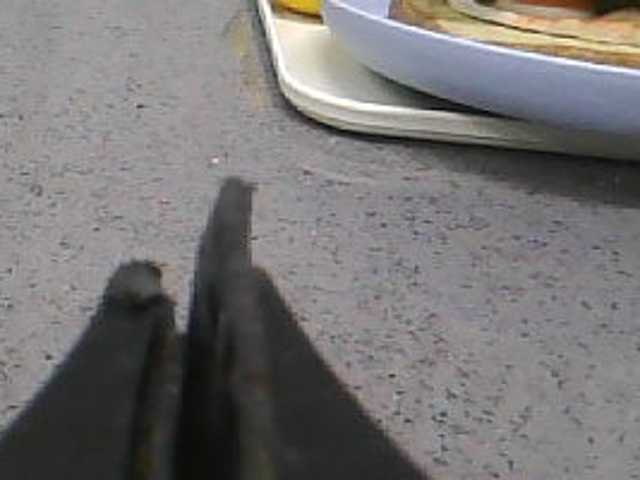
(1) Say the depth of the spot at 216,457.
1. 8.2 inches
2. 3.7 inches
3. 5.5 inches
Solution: 2
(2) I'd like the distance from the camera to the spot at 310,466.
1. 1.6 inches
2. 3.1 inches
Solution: 2
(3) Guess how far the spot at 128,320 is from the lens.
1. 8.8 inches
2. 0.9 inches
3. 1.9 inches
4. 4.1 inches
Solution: 4
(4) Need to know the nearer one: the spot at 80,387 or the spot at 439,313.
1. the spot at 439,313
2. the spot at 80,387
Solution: 2
